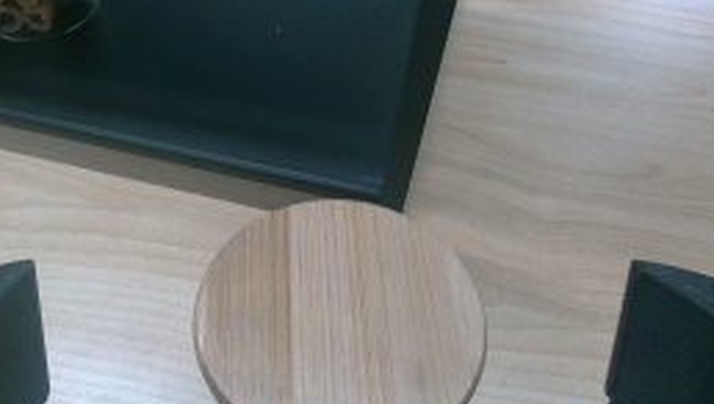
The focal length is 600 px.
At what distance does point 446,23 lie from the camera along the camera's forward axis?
180 mm

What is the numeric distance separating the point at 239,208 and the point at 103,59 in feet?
0.379

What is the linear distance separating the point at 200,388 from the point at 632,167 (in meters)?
0.218

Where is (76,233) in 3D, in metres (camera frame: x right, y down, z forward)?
(-0.121, 0.013, 0.246)

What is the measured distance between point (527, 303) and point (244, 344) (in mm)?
146

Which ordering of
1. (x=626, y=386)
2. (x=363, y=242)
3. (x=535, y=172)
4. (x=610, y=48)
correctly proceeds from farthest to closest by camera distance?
(x=610, y=48), (x=535, y=172), (x=363, y=242), (x=626, y=386)

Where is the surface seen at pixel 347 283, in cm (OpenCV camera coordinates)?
(-0.3, 2.0, 14.3)

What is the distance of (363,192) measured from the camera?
0.252 m

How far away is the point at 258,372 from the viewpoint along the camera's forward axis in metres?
0.127

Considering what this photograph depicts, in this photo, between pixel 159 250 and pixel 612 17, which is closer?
pixel 159 250

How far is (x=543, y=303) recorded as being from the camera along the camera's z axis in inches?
9.67

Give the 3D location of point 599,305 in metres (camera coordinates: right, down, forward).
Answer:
(0.093, 0.041, 0.247)

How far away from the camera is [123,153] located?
27.9 cm

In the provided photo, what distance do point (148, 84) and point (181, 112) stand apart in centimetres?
2.7

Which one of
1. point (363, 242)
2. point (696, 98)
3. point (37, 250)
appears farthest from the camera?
point (696, 98)

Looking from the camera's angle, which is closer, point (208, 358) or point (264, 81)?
point (208, 358)

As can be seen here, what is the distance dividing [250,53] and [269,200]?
8.8 centimetres

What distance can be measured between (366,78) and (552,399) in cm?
16.8

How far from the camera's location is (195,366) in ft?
0.702

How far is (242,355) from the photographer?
0.129 meters

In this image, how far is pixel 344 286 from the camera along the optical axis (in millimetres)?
143

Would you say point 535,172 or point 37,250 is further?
point 535,172

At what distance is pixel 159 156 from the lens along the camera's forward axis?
0.870ft
